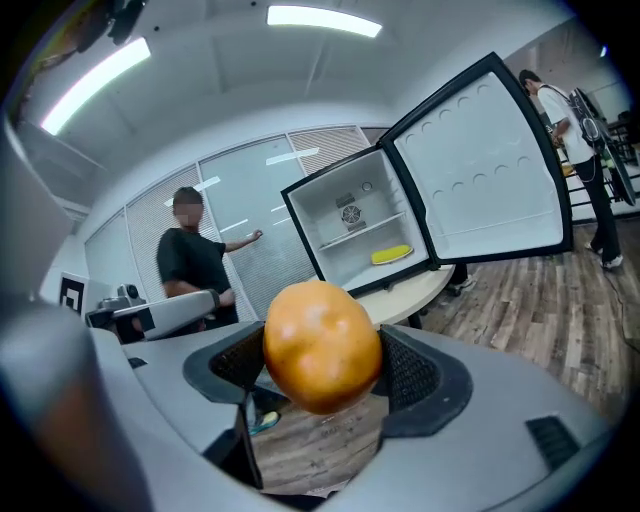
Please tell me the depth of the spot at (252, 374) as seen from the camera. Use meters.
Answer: 0.06 m
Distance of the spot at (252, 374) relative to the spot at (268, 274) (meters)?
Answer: 1.46 m
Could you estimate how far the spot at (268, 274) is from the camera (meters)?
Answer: 1.43 m
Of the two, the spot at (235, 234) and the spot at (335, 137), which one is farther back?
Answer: The spot at (335, 137)
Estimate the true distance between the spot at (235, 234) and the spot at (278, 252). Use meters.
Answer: 0.47 m
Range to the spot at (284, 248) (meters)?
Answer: 1.49 m
